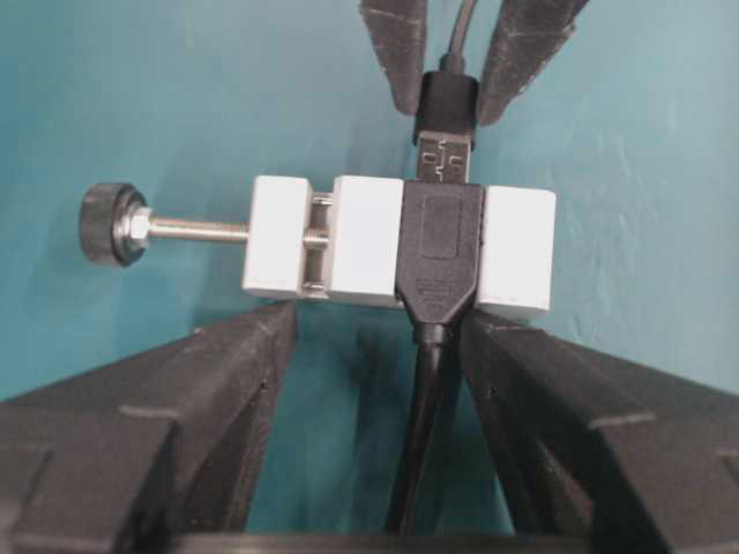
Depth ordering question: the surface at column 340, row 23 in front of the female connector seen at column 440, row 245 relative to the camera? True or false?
false

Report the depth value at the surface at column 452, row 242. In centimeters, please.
around 15.9 cm

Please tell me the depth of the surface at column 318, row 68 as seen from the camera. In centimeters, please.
around 20.6 cm

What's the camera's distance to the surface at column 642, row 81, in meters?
around 0.199 m

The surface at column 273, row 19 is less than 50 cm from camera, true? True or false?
true

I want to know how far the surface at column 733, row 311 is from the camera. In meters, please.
around 0.174 m

